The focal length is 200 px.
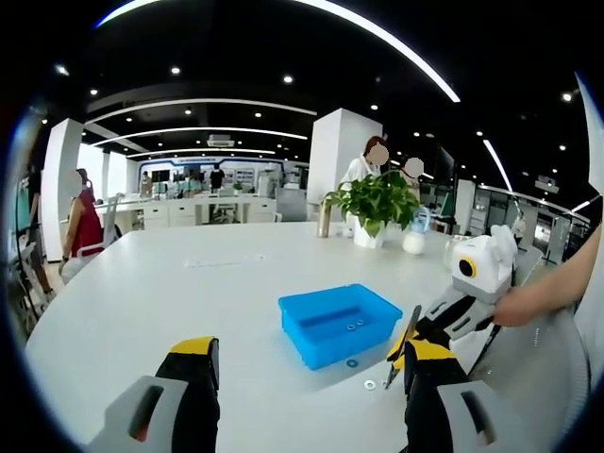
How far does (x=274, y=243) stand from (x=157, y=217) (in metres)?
2.259

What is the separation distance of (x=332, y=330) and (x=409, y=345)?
0.235m

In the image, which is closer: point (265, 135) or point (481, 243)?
point (481, 243)

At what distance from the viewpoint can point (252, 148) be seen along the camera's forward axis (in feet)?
15.092

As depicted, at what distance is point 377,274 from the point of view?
22.54 inches

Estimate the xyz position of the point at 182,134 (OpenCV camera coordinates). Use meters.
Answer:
(-3.446, -2.854, 3.761)

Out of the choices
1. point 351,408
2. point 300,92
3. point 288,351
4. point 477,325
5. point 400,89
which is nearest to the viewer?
point 477,325

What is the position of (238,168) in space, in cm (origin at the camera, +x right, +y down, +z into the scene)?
(-199.2, -196.5, 465.5)

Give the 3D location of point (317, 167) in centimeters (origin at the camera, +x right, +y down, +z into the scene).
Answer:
(4.9, -138.3, 342.5)

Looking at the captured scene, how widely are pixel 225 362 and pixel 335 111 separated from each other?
141.52 inches

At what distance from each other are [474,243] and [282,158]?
17.279 feet

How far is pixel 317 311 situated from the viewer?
0.342m

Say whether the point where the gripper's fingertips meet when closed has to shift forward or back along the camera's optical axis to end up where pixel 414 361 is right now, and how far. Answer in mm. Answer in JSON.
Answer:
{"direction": "back", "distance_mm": 35}

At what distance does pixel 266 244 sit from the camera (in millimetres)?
754

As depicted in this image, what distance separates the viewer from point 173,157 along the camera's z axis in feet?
13.994

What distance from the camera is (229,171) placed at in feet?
15.171

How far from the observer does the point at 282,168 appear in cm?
487.6

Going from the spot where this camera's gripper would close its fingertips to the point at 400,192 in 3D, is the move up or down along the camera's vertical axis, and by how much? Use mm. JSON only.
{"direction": "up", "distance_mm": 257}

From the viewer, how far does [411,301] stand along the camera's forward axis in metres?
0.424

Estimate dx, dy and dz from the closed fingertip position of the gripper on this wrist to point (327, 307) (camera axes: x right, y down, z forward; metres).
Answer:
(0.019, 0.057, 0.234)

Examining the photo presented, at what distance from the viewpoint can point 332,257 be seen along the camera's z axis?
69.2cm

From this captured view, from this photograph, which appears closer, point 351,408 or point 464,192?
point 351,408

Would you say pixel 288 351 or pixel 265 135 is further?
pixel 265 135

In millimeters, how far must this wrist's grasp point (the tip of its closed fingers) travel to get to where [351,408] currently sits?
152

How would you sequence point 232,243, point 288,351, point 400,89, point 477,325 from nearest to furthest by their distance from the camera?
point 477,325
point 288,351
point 232,243
point 400,89

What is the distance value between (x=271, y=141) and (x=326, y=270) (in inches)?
197.29

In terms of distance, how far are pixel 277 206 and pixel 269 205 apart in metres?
0.223
